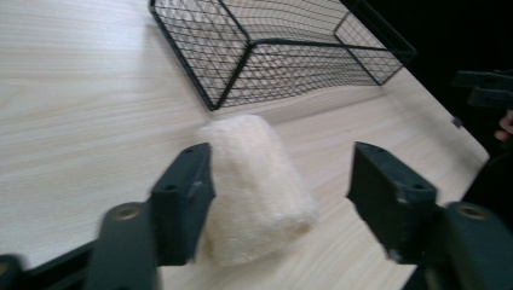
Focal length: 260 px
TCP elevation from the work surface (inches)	4
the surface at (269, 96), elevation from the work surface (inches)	0
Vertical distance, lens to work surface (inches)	7
